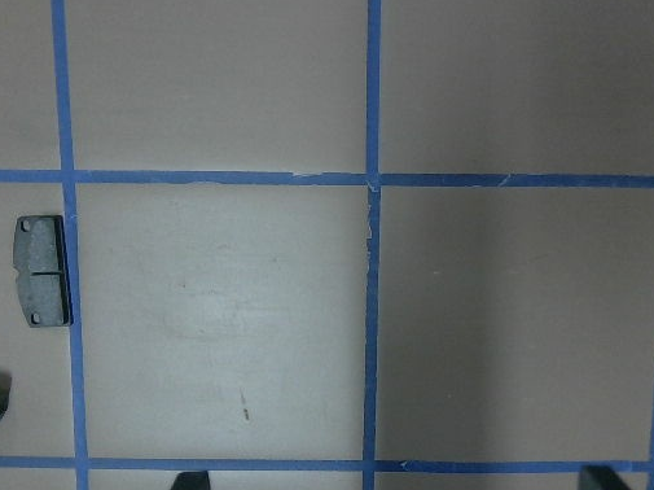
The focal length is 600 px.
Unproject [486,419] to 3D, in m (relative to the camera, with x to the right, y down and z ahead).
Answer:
(0.133, 0.146, 0.494)

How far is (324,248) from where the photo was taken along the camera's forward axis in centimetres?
48.2

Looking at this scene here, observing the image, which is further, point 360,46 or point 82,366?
point 82,366

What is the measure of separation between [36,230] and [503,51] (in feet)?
1.27

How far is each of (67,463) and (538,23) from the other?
521 mm

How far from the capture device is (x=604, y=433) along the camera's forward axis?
0.49 meters

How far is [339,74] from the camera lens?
46.8cm

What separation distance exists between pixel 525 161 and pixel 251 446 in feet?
1.06

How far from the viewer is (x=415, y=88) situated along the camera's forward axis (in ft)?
1.53

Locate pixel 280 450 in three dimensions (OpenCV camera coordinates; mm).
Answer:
(-39, 173, 501)

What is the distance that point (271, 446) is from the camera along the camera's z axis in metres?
0.50

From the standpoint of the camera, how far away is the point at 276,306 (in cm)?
48.9

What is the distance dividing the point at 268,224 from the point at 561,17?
0.28 metres

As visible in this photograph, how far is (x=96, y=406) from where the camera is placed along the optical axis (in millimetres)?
501

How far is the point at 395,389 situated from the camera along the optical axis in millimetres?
493

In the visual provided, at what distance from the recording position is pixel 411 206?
0.48 metres

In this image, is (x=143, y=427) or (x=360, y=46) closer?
(x=360, y=46)

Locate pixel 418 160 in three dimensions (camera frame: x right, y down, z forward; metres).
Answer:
(0.072, -0.067, 0.473)

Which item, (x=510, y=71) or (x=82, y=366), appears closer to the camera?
(x=510, y=71)

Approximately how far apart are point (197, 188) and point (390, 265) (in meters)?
0.17

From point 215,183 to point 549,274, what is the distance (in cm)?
27.7
